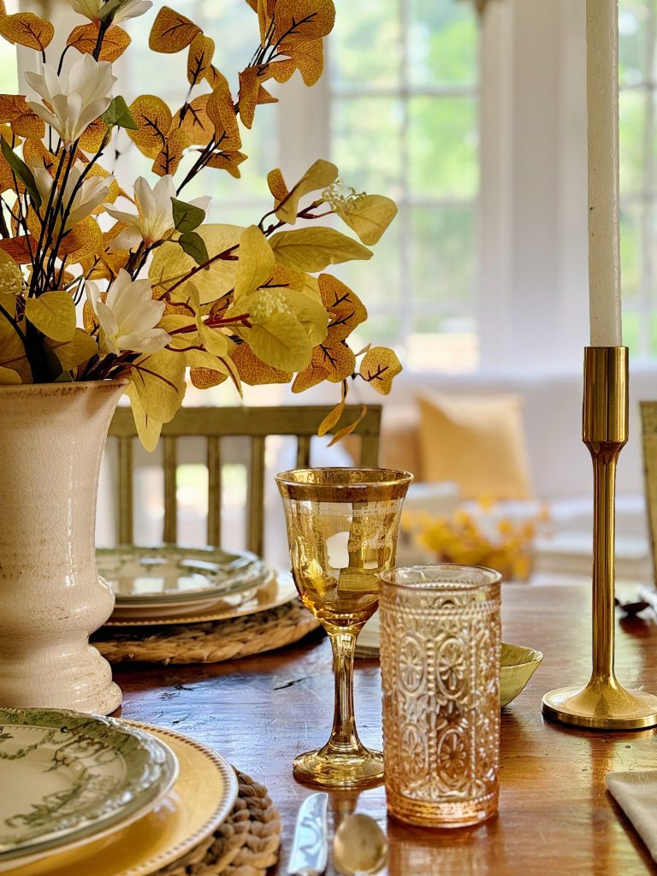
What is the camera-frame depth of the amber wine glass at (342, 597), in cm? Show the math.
Edges: (342, 468), (342, 789)
Real size parallel to the image plane ~ 20.6 cm
Apparent size = 789 - 468 = 321 px
Focal length ~ 1070 px
Depth = focal length * real size / apparent size = 1070 * 20.6 / 321 = 68.7 cm
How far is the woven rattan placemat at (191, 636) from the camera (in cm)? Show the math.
Edges: (100, 653), (317, 621)
Real size parallel to the image plane ~ 20.6 cm
Apparent size = sqrt((317 - 100)**2 + (653 - 621)**2) = 219 px
Depth = focal length * real size / apparent size = 1070 * 20.6 / 219 = 100.6 cm
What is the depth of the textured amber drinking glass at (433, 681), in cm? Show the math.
Edges: (439, 565), (439, 828)
Real size parallel to the image plane ~ 14.7 cm
Apparent size = 828 - 565 = 263 px
Depth = focal length * real size / apparent size = 1070 * 14.7 / 263 = 59.8 cm
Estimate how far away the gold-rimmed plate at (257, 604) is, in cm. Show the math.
Edges: (107, 626), (287, 572)
Real size parallel to the image plane ~ 18.5 cm
Apparent size = sqrt((287 - 107)**2 + (626 - 572)**2) = 188 px
Depth = focal length * real size / apparent size = 1070 * 18.5 / 188 = 105.3 cm
